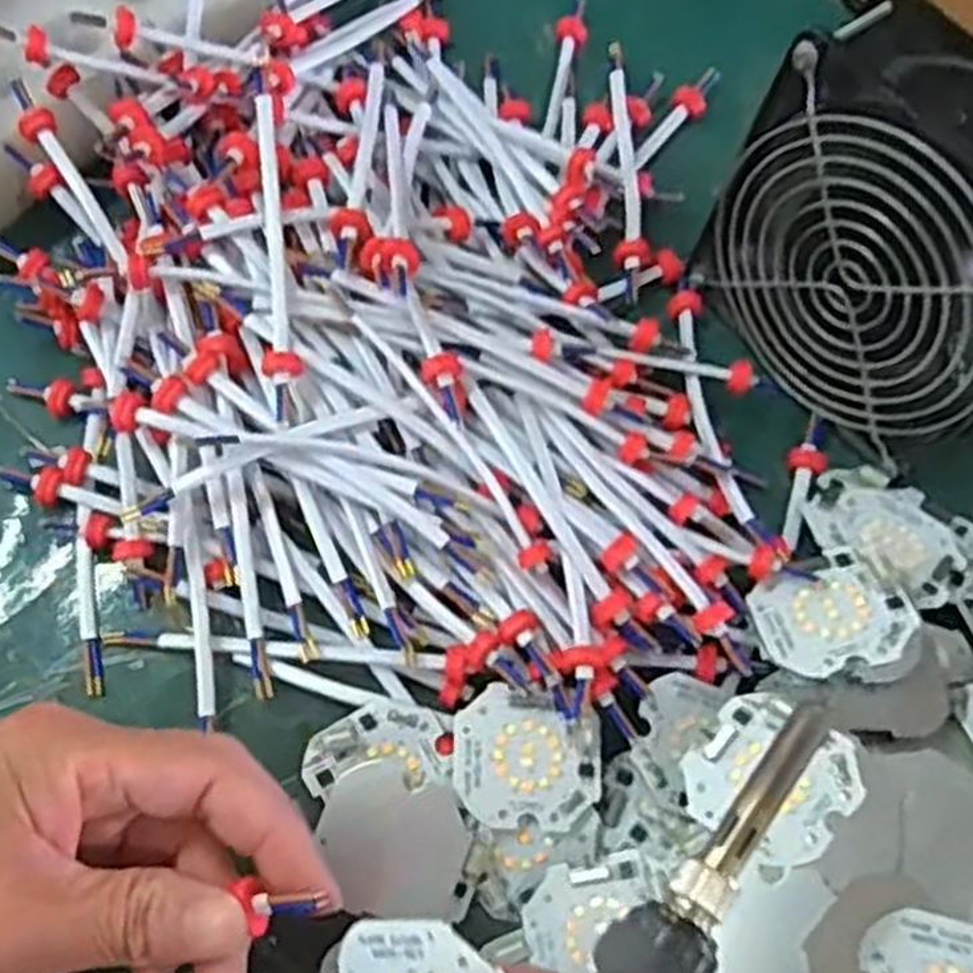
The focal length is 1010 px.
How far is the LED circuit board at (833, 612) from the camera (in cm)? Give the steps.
Edges: (750, 618), (921, 619)
True size ≈ 5.6 cm
Size in the image = √((921 - 750)² + (619 - 618)²) = 171 px
Depth = focal length · true size / size in the image = 1010 · 5.6 / 171 = 33.1 cm
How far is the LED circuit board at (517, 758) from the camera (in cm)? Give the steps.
Edges: (450, 758), (600, 758)
True size ≈ 4.9 cm
Size in the image = 600 - 450 = 150 px
Depth = focal length · true size / size in the image = 1010 · 4.9 / 150 = 33.0 cm
